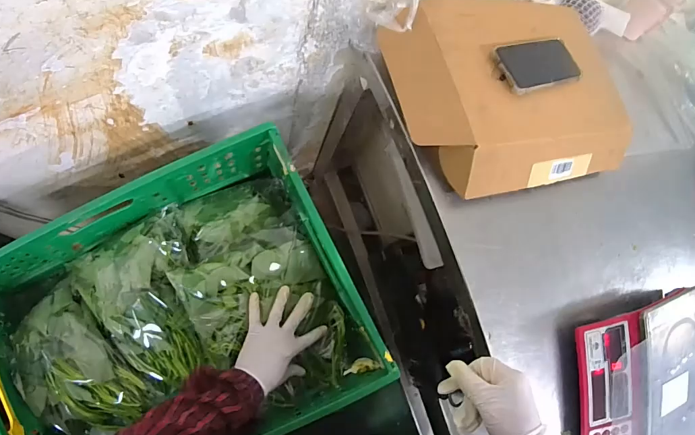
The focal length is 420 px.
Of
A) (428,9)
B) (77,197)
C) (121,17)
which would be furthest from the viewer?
(77,197)

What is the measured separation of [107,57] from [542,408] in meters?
0.844

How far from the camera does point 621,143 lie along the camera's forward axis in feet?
2.018

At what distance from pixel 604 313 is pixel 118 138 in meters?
0.935

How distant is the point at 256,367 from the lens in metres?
0.531

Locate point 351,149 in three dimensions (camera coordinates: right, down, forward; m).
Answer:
(0.012, -0.199, 1.210)

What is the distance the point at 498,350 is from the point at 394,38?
47.0cm

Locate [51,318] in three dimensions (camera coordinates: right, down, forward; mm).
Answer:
(-497, 173, 555)

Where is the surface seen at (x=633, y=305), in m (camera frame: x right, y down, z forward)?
(0.548, 0.165, 0.638)

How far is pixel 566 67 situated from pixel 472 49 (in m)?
0.166

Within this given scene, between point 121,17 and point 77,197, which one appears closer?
point 121,17

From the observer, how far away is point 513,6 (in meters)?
0.581

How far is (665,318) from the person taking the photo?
50.4 cm

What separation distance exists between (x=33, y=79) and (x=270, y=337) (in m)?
0.503

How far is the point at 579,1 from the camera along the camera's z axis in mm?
665

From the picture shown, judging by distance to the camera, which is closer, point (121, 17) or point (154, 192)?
point (121, 17)

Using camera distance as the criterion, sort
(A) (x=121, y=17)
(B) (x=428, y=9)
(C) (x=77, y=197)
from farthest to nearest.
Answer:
(C) (x=77, y=197), (B) (x=428, y=9), (A) (x=121, y=17)

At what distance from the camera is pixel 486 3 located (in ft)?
1.859

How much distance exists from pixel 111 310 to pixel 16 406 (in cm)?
26.0

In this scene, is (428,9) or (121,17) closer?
(121,17)

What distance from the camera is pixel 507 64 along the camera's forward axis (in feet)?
1.713

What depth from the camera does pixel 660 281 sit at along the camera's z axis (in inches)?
25.87

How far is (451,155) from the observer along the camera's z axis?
542mm
